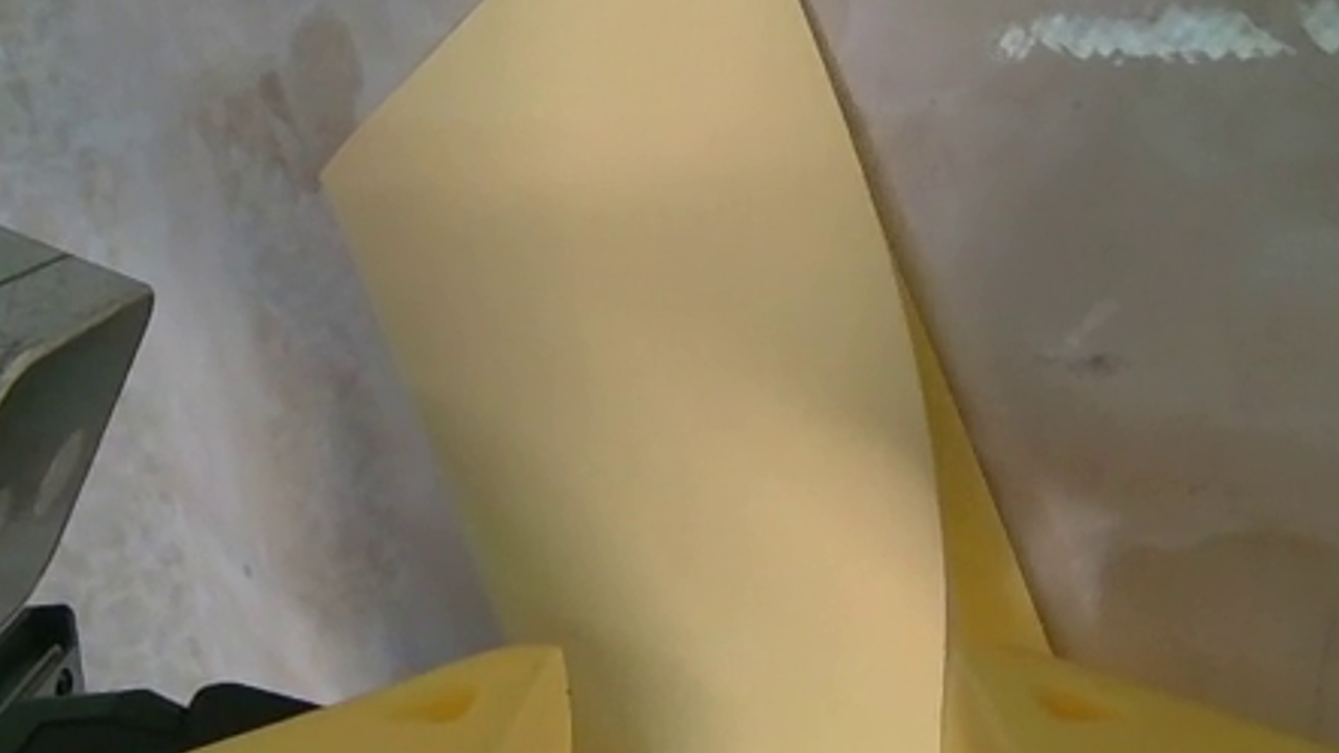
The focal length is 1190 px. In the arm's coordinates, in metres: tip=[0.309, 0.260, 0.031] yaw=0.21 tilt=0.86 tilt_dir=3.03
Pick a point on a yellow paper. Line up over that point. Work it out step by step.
Yellow paper: pixel (609, 210)
Spot straight below the gripper: (931, 610)
Gap right in the picture ≈ -0.046 m
Gap up in the picture ≈ 0.030 m
Picture right, in the arm's axes = (cos(yaw), sin(yaw)) = (cos(0.21), sin(0.21)) = (0.978, 0.208)
Picture up, in the arm's axes = (-sin(yaw), cos(yaw)) = (-0.208, 0.978)
Move = gap right × picture right + gap up × picture up = -0.046 × (0.978, 0.208) + 0.030 × (-0.208, 0.978) = (-0.051, 0.020) m
Target = tip + move = (0.309, 0.260) + (-0.051, 0.020) = (0.258, 0.280) m
Distance to move = √((-0.051)² + 0.020²) = 0.055 m
Lined up to begin with (within 0.02 m)? 0.055 ≥ 0.02, so no
